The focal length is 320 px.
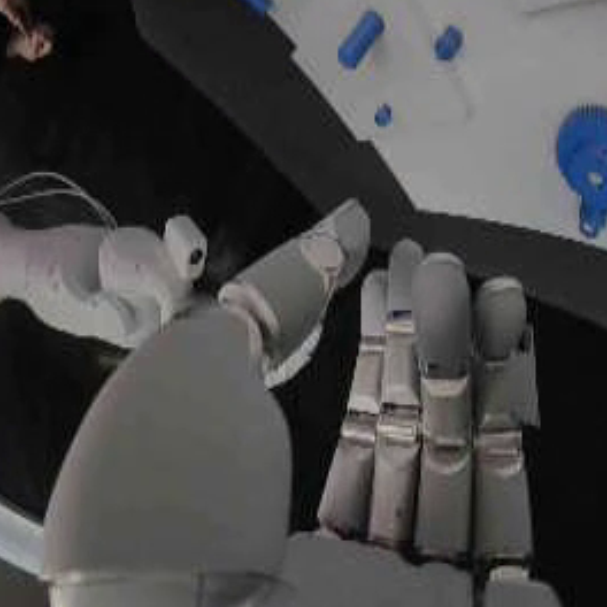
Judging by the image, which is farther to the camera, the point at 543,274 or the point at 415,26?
the point at 543,274

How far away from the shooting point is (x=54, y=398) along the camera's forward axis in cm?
96.4

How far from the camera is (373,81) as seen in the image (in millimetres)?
238

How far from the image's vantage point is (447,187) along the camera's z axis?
0.999 feet

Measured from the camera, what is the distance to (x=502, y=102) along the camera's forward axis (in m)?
0.176

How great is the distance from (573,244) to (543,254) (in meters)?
0.043

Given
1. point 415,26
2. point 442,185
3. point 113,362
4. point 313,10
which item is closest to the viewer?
point 415,26

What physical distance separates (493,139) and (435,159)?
79 millimetres

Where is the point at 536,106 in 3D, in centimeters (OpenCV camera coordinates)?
(14.5, -10.5, 15.6)

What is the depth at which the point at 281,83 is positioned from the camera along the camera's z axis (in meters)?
0.377

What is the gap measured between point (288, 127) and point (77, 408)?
112.4cm

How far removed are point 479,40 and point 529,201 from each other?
0.402 feet

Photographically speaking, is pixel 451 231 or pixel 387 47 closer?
pixel 387 47

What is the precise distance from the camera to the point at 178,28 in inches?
16.10

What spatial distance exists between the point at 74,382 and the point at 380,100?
4.033 ft

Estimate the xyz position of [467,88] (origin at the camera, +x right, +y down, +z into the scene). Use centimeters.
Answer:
(11.3, -12.4, 18.9)

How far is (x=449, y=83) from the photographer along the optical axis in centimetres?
18.8

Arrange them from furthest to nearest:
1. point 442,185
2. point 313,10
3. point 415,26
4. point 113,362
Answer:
point 113,362 → point 442,185 → point 313,10 → point 415,26

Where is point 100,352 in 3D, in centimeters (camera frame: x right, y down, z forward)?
(-73.4, 12.3, 100.1)

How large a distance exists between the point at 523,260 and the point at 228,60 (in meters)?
0.430

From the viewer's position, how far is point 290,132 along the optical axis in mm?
478

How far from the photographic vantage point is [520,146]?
0.624 feet
